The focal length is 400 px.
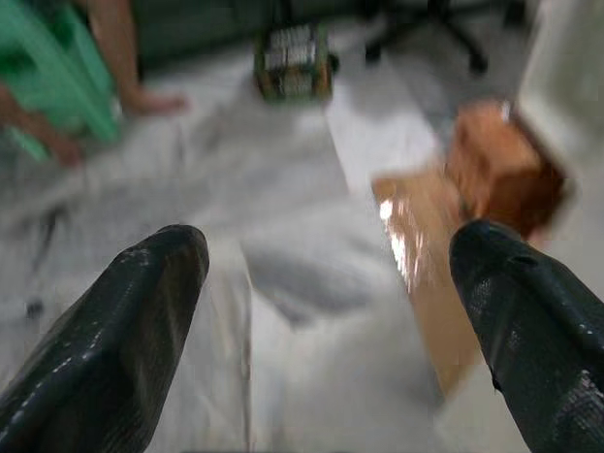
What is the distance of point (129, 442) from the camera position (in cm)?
6.5

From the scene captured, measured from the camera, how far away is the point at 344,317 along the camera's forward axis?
88.2 centimetres

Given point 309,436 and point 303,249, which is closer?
point 309,436

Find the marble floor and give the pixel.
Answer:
(285, 236)

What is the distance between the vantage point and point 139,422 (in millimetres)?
66

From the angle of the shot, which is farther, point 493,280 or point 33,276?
point 33,276

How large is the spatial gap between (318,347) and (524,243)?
2.668 feet

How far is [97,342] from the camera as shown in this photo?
0.187 feet

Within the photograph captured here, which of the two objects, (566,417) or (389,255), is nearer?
(566,417)

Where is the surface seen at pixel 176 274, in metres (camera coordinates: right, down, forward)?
(-0.025, 0.010, 0.081)

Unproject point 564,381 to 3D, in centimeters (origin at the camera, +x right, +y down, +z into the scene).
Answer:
(4.1, 2.4, 6.2)

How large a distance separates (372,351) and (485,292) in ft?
2.610

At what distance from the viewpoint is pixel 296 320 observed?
89.8cm

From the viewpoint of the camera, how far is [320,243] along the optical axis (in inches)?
39.47

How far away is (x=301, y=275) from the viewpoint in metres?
0.960

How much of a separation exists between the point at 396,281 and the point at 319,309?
0.608 ft

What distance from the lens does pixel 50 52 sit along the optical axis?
1049mm

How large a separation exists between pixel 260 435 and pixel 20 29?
1.097 metres
